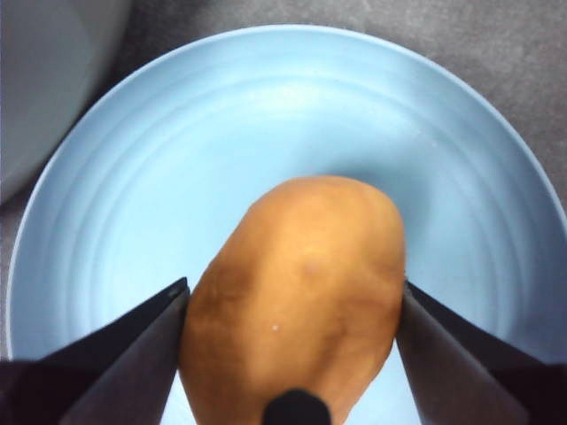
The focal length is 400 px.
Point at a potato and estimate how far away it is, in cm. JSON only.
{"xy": [294, 307], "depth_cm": 9.0}
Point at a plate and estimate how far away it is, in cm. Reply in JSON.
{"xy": [243, 111], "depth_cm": 16.6}
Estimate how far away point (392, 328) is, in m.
0.109
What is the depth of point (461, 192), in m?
0.152
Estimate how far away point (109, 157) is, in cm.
16.2
